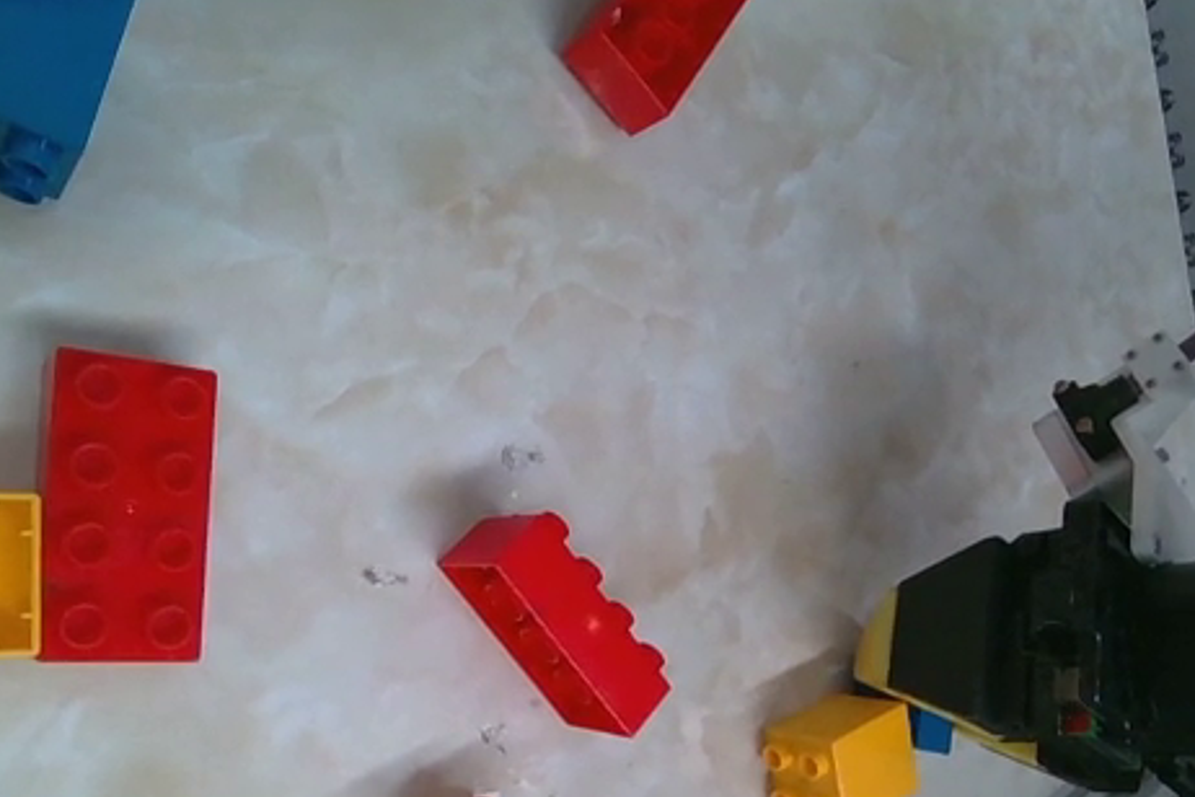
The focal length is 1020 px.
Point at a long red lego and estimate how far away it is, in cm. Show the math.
Pixel: (130, 423)
Opposite edges: (118, 661), (133, 359)
Size in the image = √((133 − 118)² + (661 − 359)²) = 302 px
Actual size ≈ 6.3 cm
Depth = focal length × actual size ÷ size in the image = 1020 × 6.3 ÷ 302 = 21.3 cm
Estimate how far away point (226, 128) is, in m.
0.241
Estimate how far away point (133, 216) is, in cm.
22.9
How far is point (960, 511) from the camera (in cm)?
41.6
